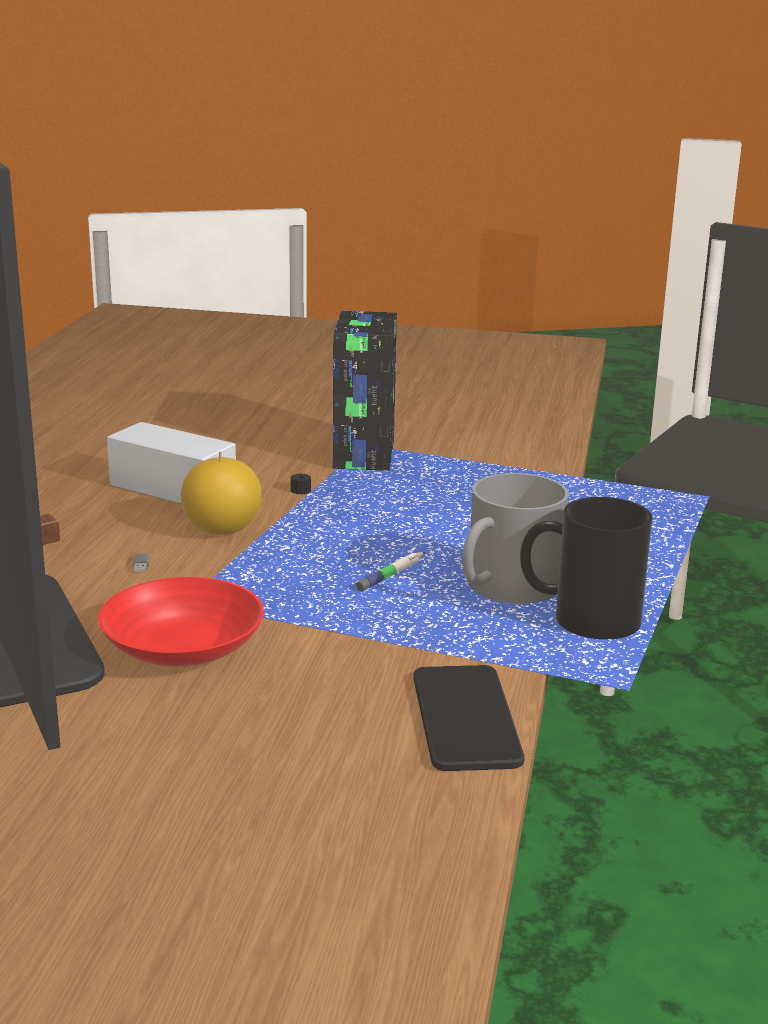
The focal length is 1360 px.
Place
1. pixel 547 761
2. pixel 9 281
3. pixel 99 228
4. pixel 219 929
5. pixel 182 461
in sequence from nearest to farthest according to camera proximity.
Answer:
pixel 9 281 < pixel 219 929 < pixel 182 461 < pixel 547 761 < pixel 99 228

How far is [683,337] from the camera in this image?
11.464ft

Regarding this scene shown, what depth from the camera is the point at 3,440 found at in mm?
868

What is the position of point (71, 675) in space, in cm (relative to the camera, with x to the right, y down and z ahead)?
(-25.7, 13.5, 111.7)

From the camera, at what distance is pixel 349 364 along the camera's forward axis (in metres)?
1.531

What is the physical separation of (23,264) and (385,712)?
12.289 ft

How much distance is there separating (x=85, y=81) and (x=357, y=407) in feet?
10.446

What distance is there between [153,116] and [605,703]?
2.721 meters

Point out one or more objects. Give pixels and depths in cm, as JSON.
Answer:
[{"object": "bowl", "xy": [181, 620], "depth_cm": 122.0}, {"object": "box", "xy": [364, 390], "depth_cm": 154.2}]

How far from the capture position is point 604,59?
4700mm

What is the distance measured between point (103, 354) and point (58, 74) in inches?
104.77

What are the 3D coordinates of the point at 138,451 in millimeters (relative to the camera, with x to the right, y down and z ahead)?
(-268, -66, 1483)

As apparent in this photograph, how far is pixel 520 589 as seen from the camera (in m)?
1.267

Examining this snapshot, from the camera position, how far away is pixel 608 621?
1204mm

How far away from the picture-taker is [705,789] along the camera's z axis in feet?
7.715

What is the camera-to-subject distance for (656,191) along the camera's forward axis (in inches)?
194.28

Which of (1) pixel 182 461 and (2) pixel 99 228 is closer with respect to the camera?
(1) pixel 182 461

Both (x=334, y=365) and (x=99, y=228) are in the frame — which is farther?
(x=99, y=228)
